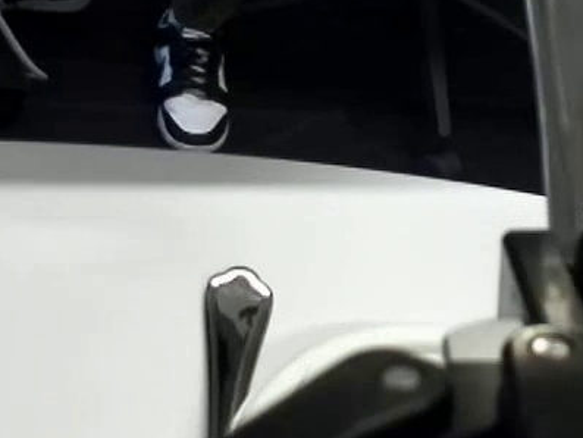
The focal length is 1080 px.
The distance between the lens and point 234,388 is 0.3 m.
Point 181,277 is at a depth of 0.4 m.
The range from the camera to point 228,15 is 1.7 m.
Of point 223,84 and point 16,263, nearest the camera position is point 16,263.
Point 223,84 and point 228,15 are 0.1 m apart.
